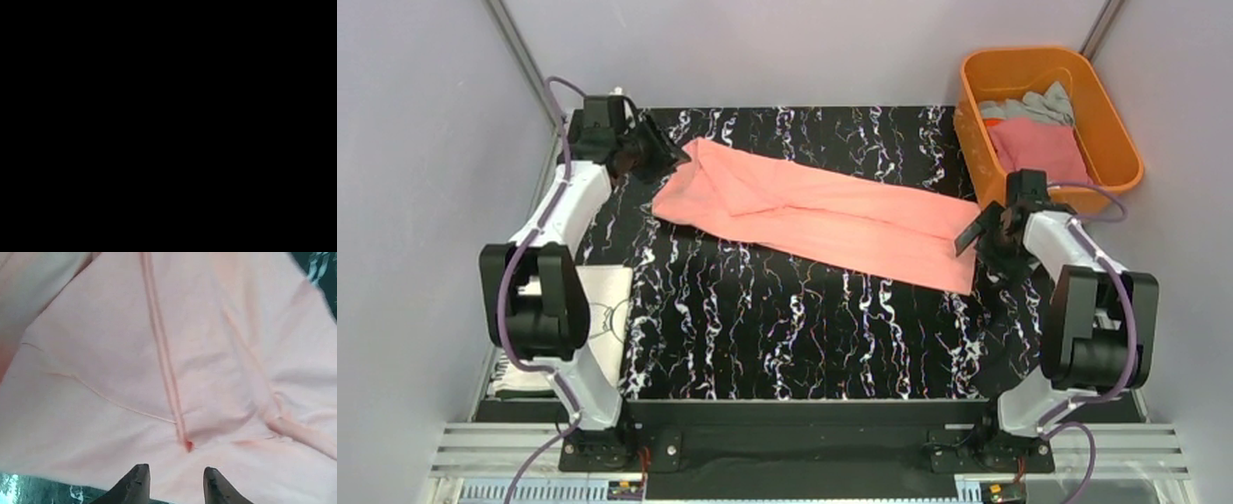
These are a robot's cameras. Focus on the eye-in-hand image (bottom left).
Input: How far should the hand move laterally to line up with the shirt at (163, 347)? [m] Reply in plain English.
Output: The left/right gap between the gripper fingers and the shirt at (163, 347) measures 0.011 m to the left.
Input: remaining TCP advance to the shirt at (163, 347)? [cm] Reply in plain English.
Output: In the pointing direction, the distance still to close between the jaws and the shirt at (163, 347) is 11.1 cm.
